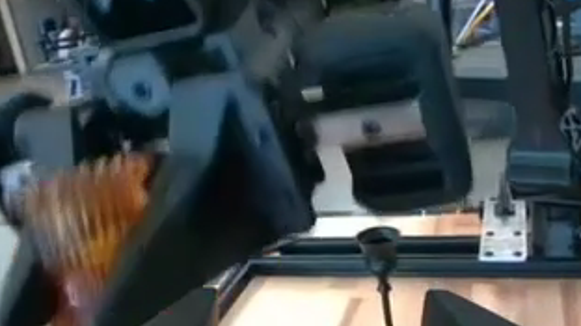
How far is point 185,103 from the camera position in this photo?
176mm

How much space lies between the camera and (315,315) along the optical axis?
2.163ft

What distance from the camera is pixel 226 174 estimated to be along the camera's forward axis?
17.3 centimetres

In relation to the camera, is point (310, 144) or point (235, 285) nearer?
point (310, 144)

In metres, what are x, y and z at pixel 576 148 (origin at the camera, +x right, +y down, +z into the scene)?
(0.282, -0.014, 0.608)

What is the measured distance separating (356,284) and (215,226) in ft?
1.855

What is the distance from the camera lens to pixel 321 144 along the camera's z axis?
0.602 feet

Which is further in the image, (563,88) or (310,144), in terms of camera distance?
(563,88)

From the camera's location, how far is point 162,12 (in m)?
0.192

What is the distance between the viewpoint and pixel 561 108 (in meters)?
0.583

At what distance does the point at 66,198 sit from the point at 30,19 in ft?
19.780

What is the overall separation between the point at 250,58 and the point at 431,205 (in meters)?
0.073

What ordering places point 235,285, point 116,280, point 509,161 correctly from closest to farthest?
1. point 116,280
2. point 509,161
3. point 235,285

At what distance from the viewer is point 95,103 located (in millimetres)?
204

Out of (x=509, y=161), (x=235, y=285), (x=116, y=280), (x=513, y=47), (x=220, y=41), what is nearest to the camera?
(x=116, y=280)

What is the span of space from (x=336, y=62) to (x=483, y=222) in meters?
0.635

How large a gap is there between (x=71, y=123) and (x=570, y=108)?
0.525 m

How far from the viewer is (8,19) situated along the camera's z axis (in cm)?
552.2

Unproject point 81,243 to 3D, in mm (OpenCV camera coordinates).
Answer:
(-57, 22, 161)

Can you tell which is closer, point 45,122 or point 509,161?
point 45,122

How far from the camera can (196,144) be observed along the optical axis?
6.66 inches

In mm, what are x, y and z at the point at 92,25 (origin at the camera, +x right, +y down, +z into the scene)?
(-65, -45, 197)
